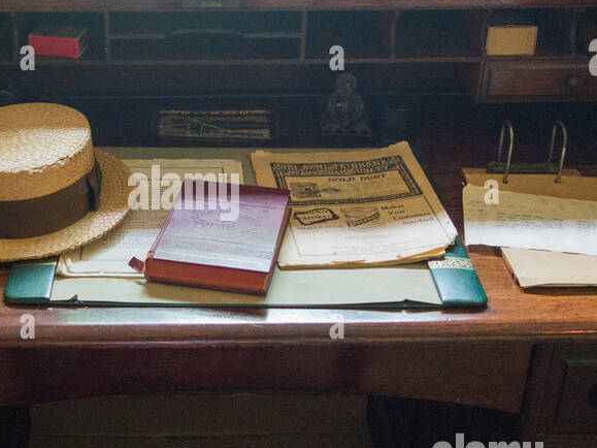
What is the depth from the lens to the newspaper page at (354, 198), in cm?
144.1
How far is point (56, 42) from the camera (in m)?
1.498
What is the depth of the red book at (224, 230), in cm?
131.2
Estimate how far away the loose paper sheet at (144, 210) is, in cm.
143.6
